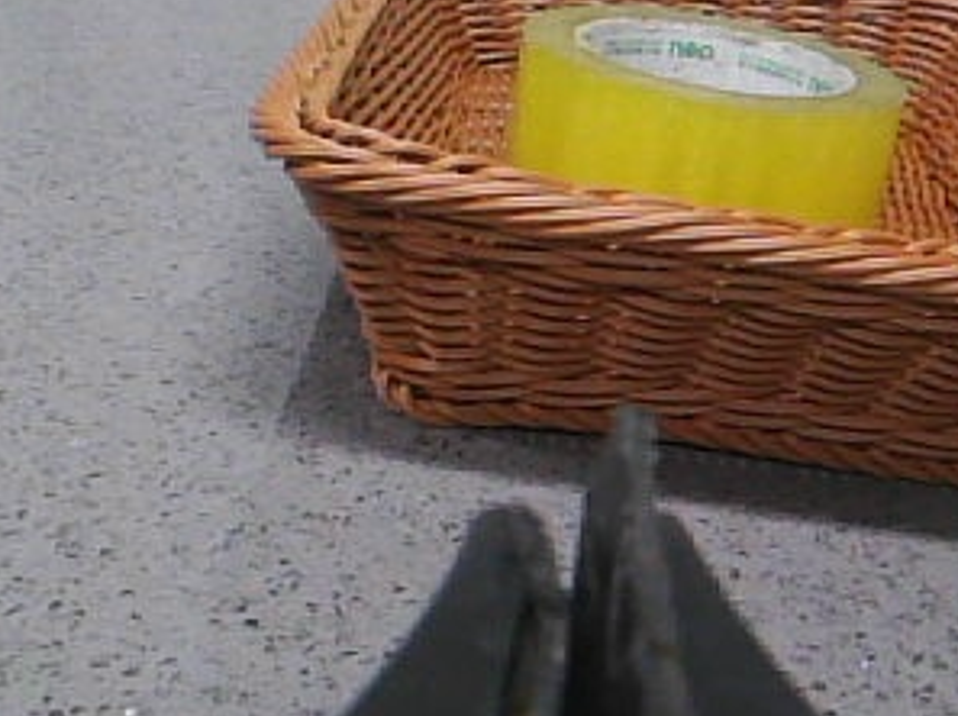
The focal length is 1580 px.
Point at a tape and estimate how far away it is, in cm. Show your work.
Pixel: (666, 101)
Edge pixels: (519, 79), (895, 140)
Apparent size = sqrt((895 - 519)^2 + (140 - 79)^2) = 381 px
Real size: about 10.4 cm
Distance from the camera = focal length * real size / apparent size = 1580 * 10.4 / 381 = 43.1 cm
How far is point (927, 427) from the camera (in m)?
0.347
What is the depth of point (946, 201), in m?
0.541
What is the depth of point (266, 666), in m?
0.266
